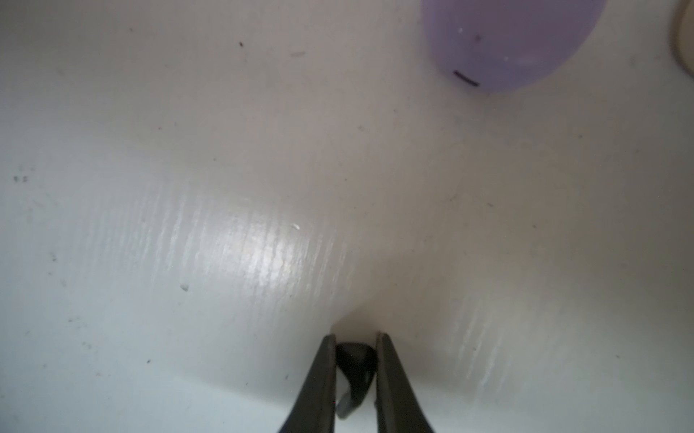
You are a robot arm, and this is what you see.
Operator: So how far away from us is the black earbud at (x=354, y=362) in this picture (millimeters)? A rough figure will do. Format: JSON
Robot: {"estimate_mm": 92}
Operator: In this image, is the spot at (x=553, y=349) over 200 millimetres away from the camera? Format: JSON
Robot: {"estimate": false}
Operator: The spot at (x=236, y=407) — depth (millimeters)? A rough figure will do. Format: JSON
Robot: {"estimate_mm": 97}
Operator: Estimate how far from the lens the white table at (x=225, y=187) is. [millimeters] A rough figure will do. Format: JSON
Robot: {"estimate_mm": 85}
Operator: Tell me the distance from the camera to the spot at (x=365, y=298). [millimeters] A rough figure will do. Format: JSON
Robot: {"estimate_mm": 93}
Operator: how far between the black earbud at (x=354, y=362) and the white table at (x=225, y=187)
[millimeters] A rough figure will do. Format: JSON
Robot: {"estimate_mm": 76}
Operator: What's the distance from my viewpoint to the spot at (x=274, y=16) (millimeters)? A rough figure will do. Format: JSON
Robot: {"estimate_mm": 77}
